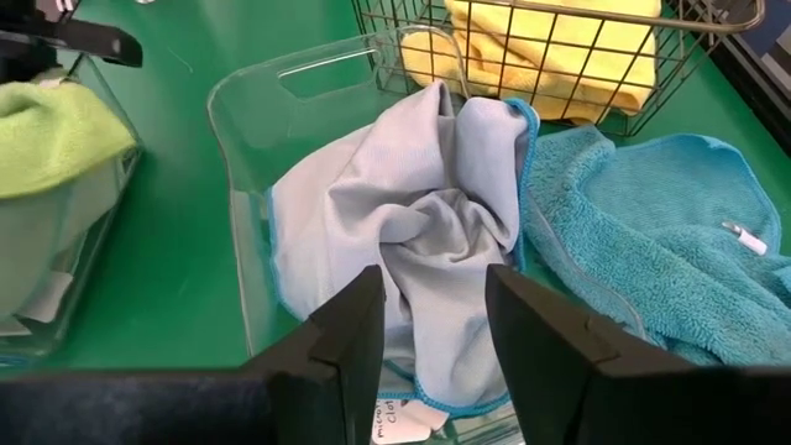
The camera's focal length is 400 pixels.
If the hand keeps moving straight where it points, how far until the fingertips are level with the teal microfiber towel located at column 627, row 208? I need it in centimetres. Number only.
19.7
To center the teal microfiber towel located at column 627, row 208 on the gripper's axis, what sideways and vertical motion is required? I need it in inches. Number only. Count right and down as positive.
(6.6, 1.6)
